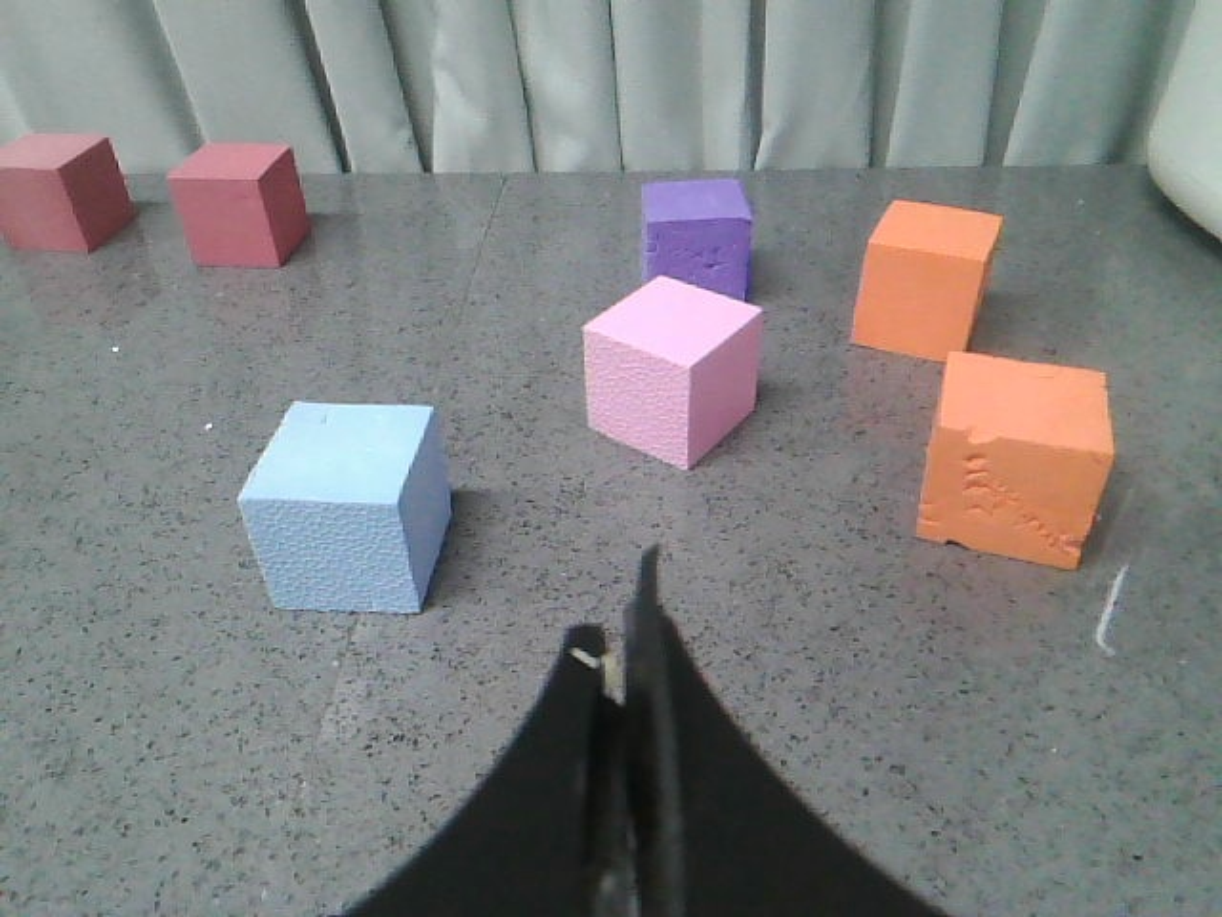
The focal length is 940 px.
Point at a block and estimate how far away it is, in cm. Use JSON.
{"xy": [346, 495], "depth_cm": 34.3}
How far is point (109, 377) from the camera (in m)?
0.518
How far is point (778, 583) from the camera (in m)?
0.382
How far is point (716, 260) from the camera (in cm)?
53.7
